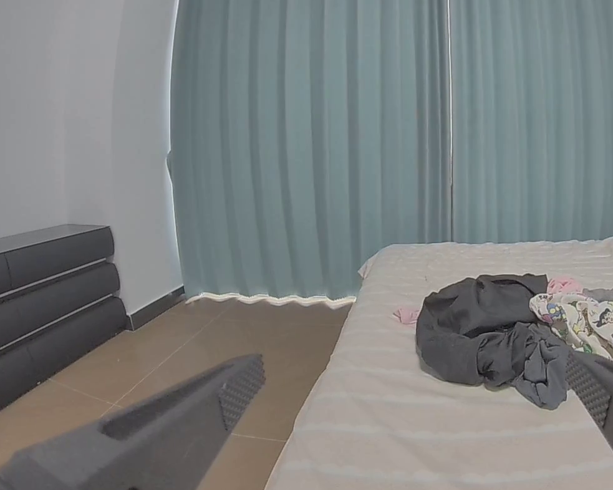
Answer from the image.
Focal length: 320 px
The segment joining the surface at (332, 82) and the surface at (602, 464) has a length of 1.85 metres.
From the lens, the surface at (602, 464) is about 0.24 metres away.
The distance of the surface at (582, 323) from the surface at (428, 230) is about 1.24 metres.
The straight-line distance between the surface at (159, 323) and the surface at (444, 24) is 2.29 metres.
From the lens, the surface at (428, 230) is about 1.67 metres away.
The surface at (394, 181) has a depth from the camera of 1.69 metres.
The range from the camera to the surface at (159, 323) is 1.86 metres.
